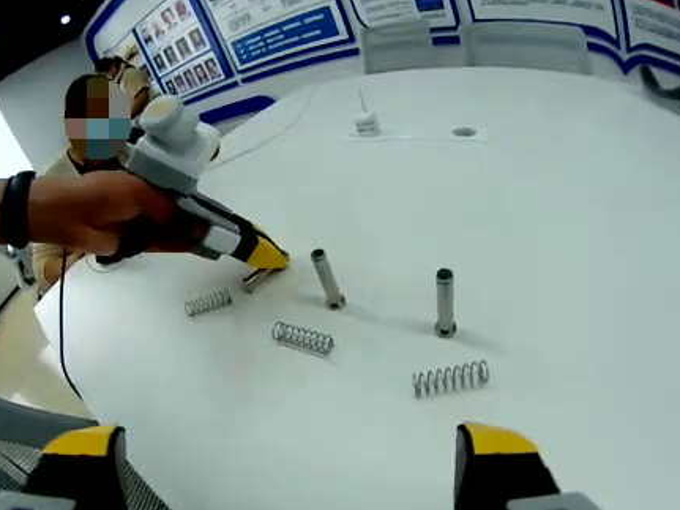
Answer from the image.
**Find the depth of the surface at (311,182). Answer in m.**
about 0.489 metres

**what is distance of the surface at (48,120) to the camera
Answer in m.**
about 2.770 metres

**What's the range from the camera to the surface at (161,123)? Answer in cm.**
about 21.4 centimetres

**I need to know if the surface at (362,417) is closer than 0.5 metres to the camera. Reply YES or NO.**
YES

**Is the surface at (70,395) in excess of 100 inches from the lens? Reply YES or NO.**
NO

